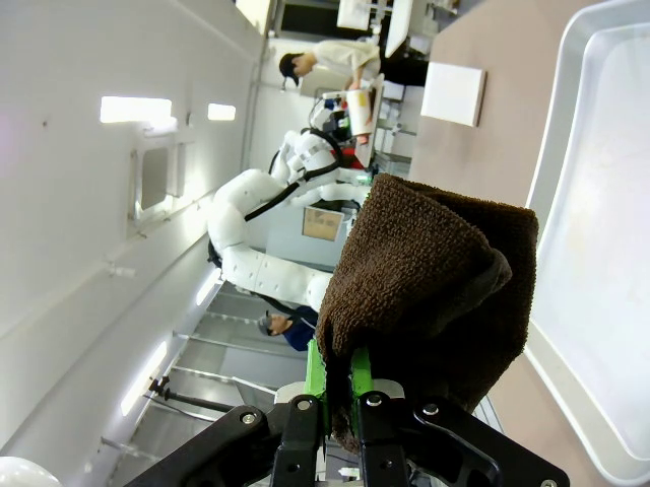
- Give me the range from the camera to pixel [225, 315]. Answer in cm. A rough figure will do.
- 475 cm
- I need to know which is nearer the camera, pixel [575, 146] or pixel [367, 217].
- pixel [367, 217]
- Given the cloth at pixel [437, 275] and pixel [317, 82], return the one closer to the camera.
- the cloth at pixel [437, 275]
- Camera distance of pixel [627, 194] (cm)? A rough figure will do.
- 24 cm
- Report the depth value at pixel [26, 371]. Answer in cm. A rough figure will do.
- 149 cm
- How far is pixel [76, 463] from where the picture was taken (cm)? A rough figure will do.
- 192 cm
